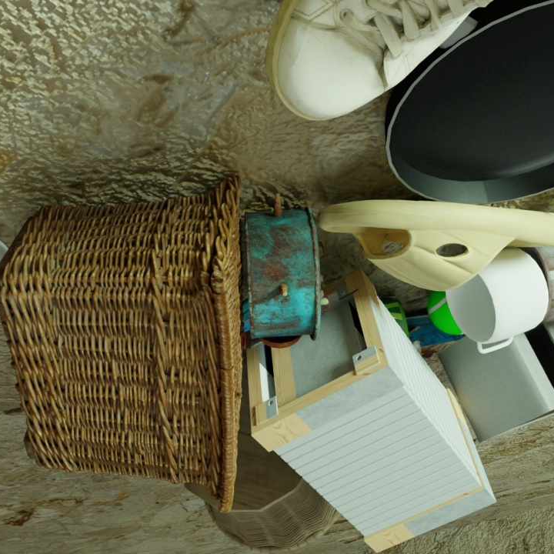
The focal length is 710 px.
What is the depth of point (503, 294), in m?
0.708
